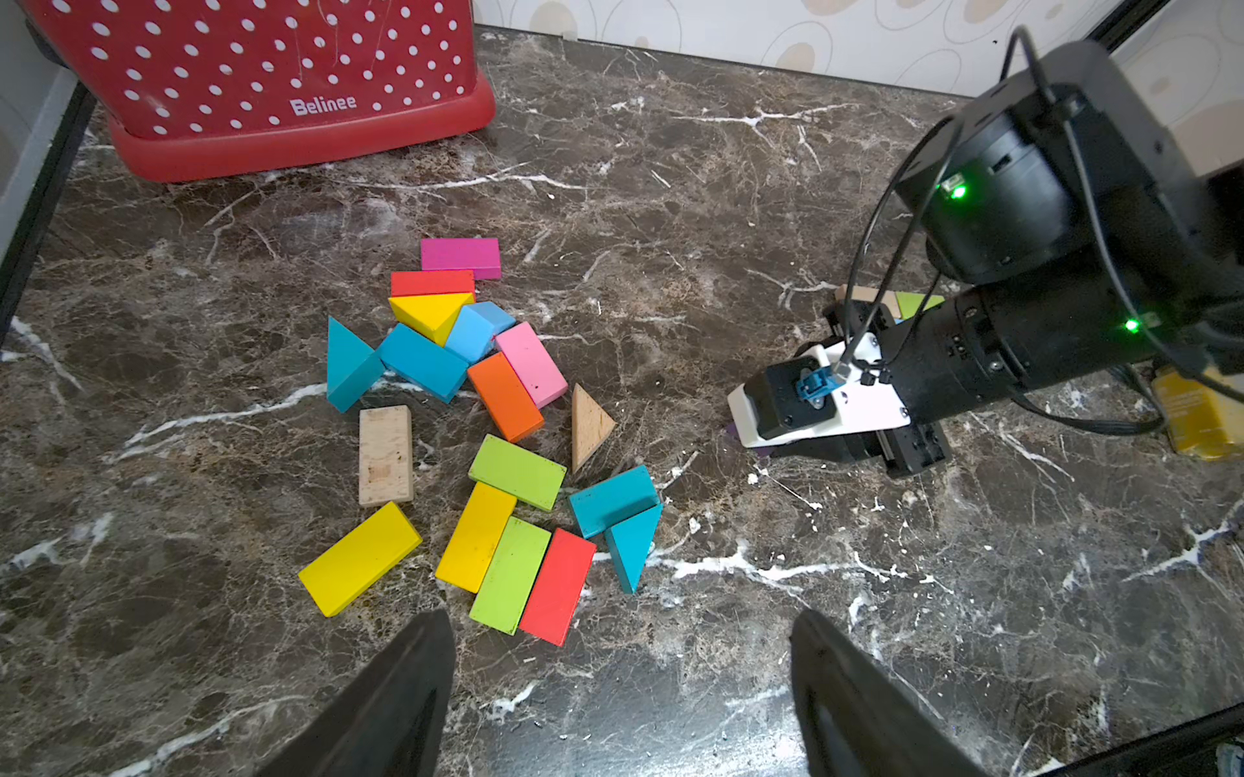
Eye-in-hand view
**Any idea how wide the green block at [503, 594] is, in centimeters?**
3.0 cm.

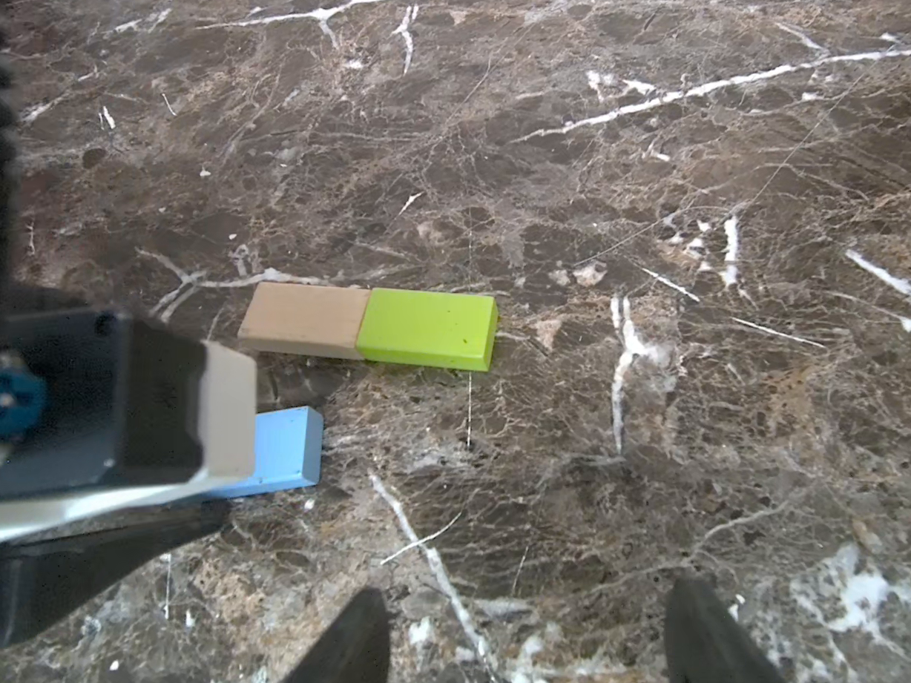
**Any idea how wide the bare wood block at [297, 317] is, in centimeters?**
3.2 cm.

